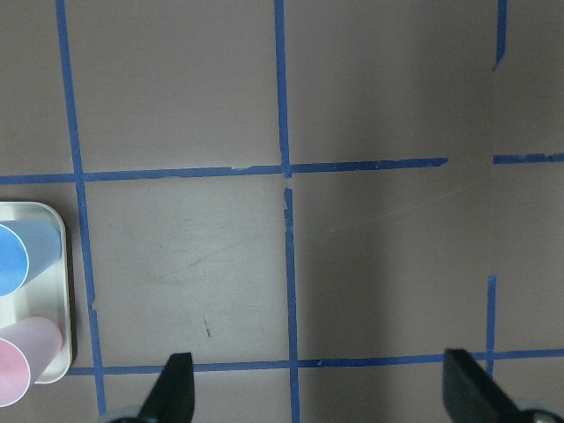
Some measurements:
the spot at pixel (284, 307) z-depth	0.488 meters.
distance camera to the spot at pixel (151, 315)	0.490 meters.
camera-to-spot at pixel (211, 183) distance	0.468 meters.
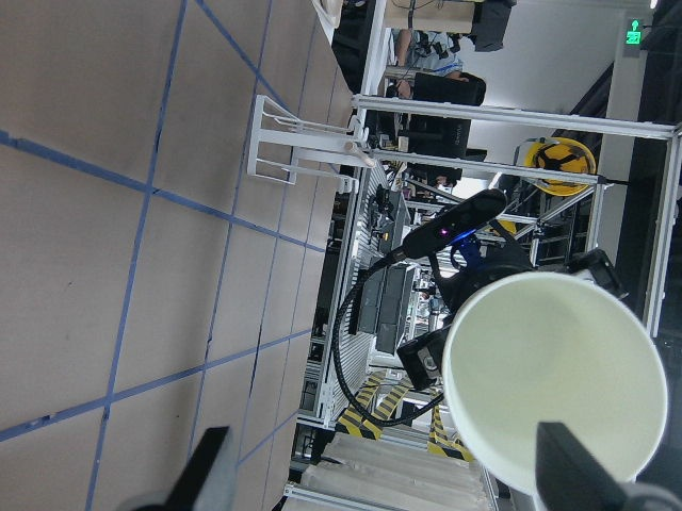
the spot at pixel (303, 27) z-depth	0.964 meters.
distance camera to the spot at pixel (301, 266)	1.231 meters.
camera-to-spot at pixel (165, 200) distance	0.598 meters.
